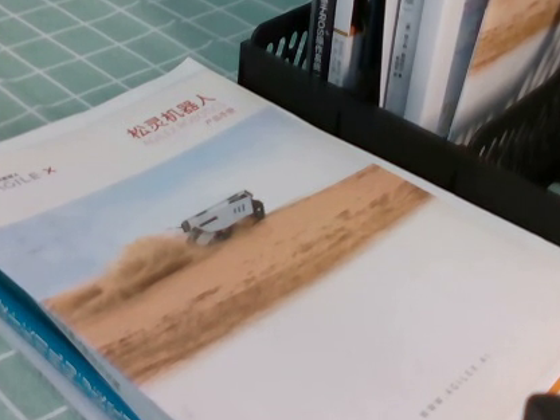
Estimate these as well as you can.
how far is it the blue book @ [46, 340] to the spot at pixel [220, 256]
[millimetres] 91 millimetres
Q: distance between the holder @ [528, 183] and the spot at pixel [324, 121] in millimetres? 132 millimetres
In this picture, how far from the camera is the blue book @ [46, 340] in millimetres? 371 millimetres
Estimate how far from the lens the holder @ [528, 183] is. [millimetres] 423 millimetres
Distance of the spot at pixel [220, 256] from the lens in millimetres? 398 millimetres
